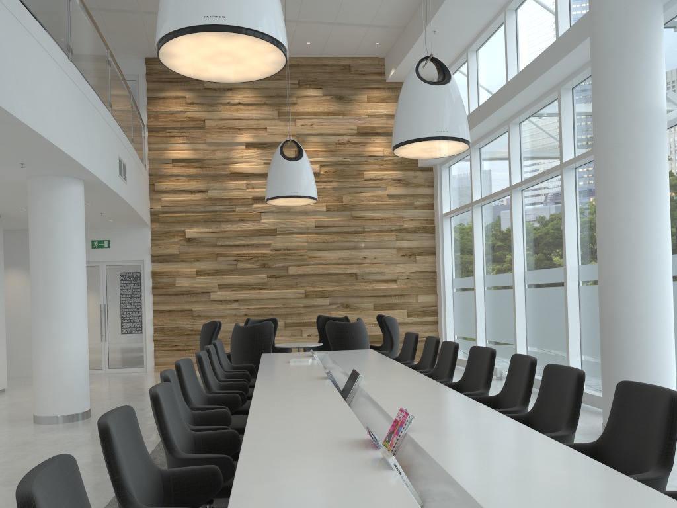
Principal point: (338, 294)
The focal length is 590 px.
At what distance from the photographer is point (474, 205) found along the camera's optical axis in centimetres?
1104

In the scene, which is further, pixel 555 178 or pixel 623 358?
pixel 555 178

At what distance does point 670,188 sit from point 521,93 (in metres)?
2.97

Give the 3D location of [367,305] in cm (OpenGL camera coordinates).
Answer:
(64, -25, -1280)

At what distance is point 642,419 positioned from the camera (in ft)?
9.51

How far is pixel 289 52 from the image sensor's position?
1245cm

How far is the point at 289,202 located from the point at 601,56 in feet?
17.6

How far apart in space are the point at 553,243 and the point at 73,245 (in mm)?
6616

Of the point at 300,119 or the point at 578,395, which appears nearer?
the point at 578,395

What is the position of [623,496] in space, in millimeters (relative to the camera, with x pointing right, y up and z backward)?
(979, -694, -2016)

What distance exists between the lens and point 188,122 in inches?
493

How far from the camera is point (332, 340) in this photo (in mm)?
8443

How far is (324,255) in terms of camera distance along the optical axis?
12.7 metres

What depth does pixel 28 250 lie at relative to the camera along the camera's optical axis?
1230 centimetres

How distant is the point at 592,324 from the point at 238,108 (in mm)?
8594

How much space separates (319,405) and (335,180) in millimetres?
9386

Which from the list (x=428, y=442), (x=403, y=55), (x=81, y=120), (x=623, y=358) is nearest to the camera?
(x=428, y=442)

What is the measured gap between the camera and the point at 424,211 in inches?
508

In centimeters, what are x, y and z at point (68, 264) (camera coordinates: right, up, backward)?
(-340, 38, -737)

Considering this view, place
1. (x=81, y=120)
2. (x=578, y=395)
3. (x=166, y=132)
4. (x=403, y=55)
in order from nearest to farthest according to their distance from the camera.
(x=578, y=395) → (x=81, y=120) → (x=403, y=55) → (x=166, y=132)

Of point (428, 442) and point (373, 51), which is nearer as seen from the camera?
point (428, 442)

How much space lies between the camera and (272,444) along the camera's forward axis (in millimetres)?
2887

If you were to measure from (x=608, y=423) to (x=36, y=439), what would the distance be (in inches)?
232
